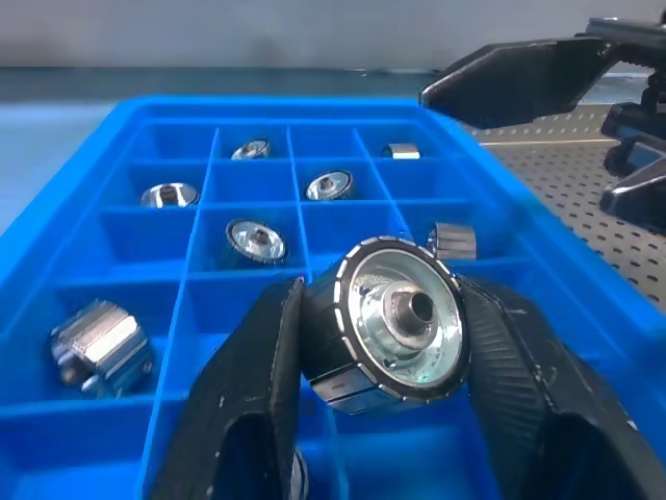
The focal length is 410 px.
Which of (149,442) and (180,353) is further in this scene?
(180,353)

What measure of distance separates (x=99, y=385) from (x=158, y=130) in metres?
0.194

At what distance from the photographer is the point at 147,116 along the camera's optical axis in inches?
11.04

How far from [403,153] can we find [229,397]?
0.848ft

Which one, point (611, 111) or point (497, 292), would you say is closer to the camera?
point (497, 292)

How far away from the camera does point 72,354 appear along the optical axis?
0.144m

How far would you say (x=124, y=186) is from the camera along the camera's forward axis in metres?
0.233

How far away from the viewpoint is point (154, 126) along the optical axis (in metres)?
0.278

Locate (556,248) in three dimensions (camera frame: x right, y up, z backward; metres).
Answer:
(0.098, 0.002, -0.176)

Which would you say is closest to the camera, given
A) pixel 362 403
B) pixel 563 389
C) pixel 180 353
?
pixel 563 389

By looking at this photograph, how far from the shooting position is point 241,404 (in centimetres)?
6.1

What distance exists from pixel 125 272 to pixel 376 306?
172mm

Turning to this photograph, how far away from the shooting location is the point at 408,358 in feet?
0.283

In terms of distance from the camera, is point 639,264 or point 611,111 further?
point 639,264

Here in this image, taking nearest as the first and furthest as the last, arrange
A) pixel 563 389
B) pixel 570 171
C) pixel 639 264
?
pixel 563 389 < pixel 639 264 < pixel 570 171

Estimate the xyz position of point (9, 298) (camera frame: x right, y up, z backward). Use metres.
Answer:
(-0.111, -0.015, -0.138)

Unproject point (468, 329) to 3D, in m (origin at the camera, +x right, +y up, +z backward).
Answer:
(0.031, -0.017, -0.092)

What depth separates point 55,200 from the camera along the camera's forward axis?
17.6 centimetres

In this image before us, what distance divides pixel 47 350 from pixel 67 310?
0.061ft

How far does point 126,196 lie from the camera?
0.234 metres

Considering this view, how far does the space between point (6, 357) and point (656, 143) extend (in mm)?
232

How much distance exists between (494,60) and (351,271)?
0.321ft

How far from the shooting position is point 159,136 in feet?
0.929
